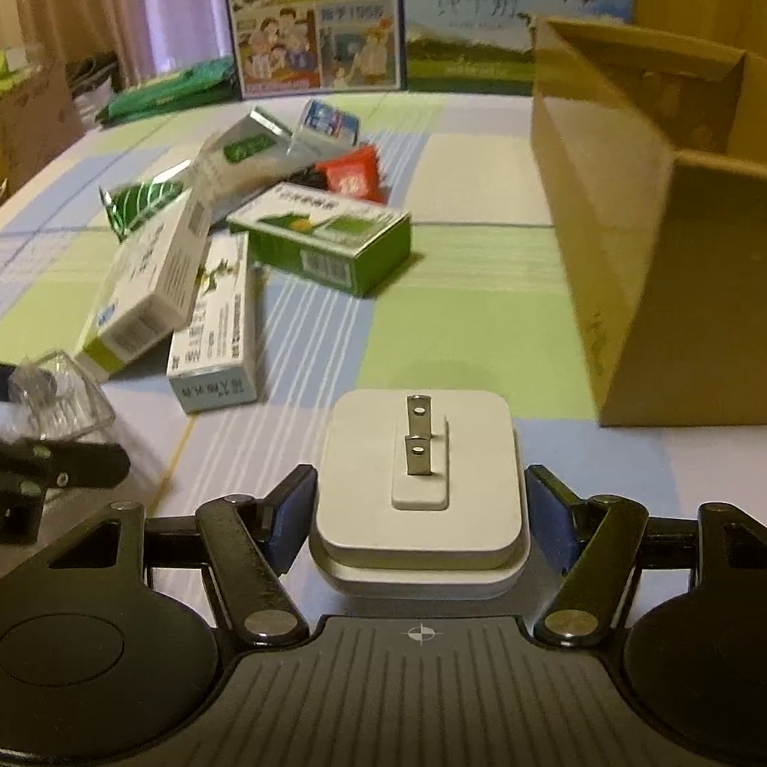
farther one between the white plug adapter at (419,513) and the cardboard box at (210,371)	the cardboard box
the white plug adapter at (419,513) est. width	5 centimeters
